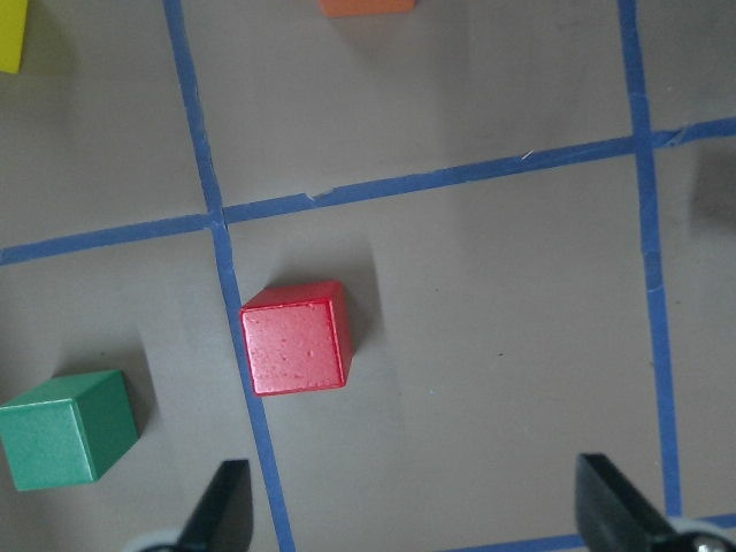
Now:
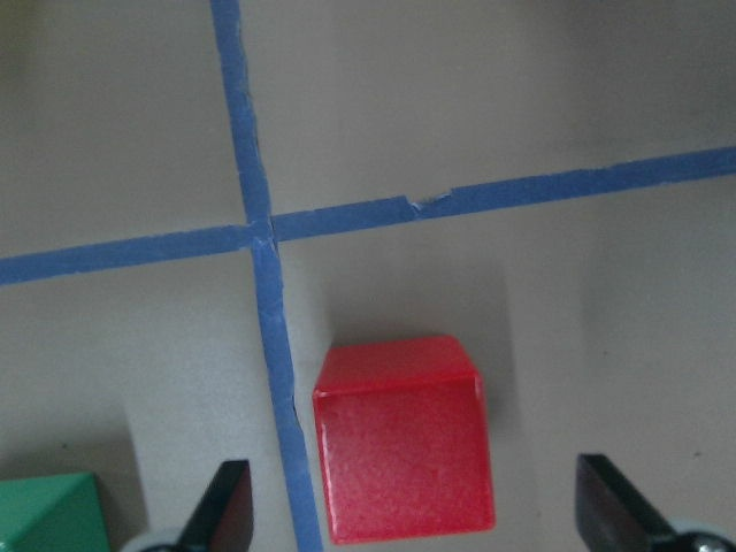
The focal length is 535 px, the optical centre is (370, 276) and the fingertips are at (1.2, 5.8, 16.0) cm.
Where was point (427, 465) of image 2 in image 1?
[305, 349]
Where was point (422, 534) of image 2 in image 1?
[305, 389]
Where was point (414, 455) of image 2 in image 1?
[298, 344]
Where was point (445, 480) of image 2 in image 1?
[316, 357]
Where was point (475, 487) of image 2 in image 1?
[333, 361]
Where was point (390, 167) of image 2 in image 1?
[294, 175]
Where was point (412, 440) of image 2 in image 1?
[296, 336]
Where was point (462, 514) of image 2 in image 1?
[327, 377]
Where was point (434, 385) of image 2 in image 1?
[307, 304]
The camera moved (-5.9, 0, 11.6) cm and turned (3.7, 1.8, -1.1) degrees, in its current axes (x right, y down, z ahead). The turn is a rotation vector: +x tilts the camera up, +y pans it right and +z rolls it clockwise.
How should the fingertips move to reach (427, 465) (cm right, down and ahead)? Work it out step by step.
Match in image 1: (305, 349)
Lens distortion: small
Without the rotation = (305, 349) rotated by (-3.7, -1.8, 1.1) degrees = (285, 384)
Parallax in x = 285 - 427 = -142 px
Pixels from centre = 285 - 370 = -85 px
Depth = (focal length * move right - pixels from centre * move ahead) / parallax = (535 * (-5.9) - (-85) * 11.6) / (-142) = (-3156.5 - (-986)) / (-142) = -2170.5 / (-142) = 15.3 cm
Right of the camera = (x - centre x) * depth / focal length = (427 - 370) * 15.3 / 535 = 1.6 cm
Down from the camera = (y - centre y) * depth / focal length = (465 - 276) * 15.3 / 535 = 5.4 cm
Offset = (right, down, depth) - fingertips = (1.6, 5.4, 15.3) - (1.2, 5.8, 16.0) = (0.4, -0.4, -0.7) cm
Between the fingers? yes
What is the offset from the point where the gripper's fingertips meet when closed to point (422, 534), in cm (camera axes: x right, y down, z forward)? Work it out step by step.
Match in image 1: (305, 389)
Lens distortion: small
Without the rotation = (305, 389) rotated by (-3.7, -1.8, 1.1) degrees = (284, 425)
Parallax in x = 284 - 422 = -138 px
Pixels from centre = 284 - 370 = -86 px
Depth = (focal length * move right - pixels from centre * move ahead) / parallax = (535 * (-5.9) - (-86) * 11.6) / (-138) = (-3156.5 - (-997.6)) / (-138) = -2158.9 / (-138) = 15.6 cm
Right of the camera = (x - centre x) * depth / focal length = (422 - 370) * 15.6 / 535 = 1.5 cm
Down from the camera = (y - centre y) * depth / focal length = (534 - 276) * 15.6 / 535 = 7.5 cm
Offset = (right, down, depth) - fingertips = (1.5, 7.5, 15.6) - (1.2, 5.8, 16.0) = (0.3, 1.7, -0.4) cm
Between the fingers? maybe
